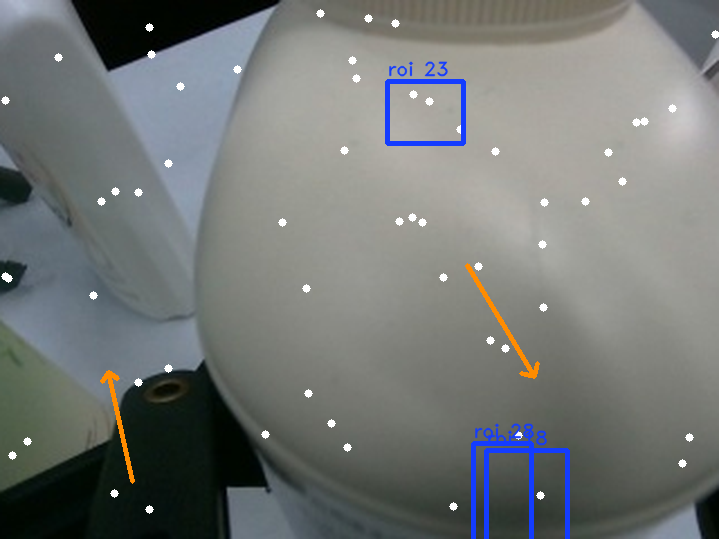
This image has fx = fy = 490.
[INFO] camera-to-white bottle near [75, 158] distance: 21.3 centimeters.
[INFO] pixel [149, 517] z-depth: 5.5 centimeters.
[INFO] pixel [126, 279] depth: 28.3 centimeters.
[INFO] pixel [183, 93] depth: 46.3 centimeters.
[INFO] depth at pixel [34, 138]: 20.3 centimeters.
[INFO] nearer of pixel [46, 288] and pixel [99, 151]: Pixel [99, 151].
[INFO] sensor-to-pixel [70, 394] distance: 21.1 centimeters.
